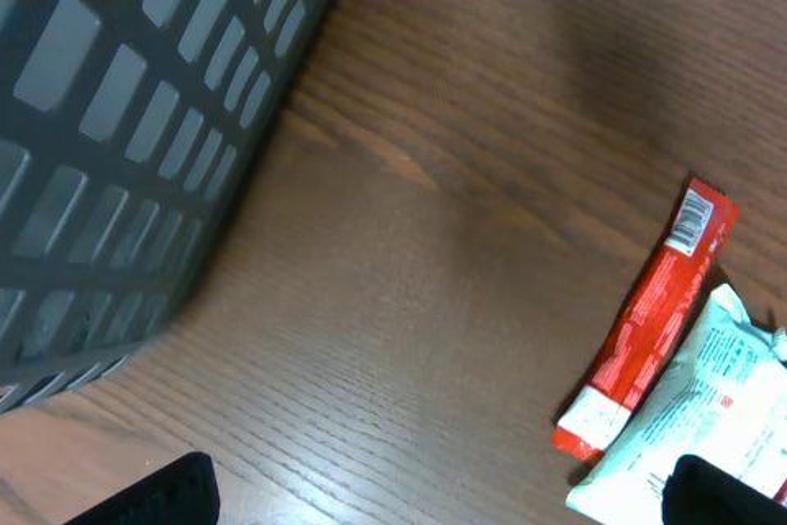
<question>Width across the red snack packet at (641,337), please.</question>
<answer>~3 centimetres</answer>
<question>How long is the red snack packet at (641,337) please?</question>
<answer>~15 centimetres</answer>
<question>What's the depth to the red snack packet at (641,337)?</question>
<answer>~27 centimetres</answer>
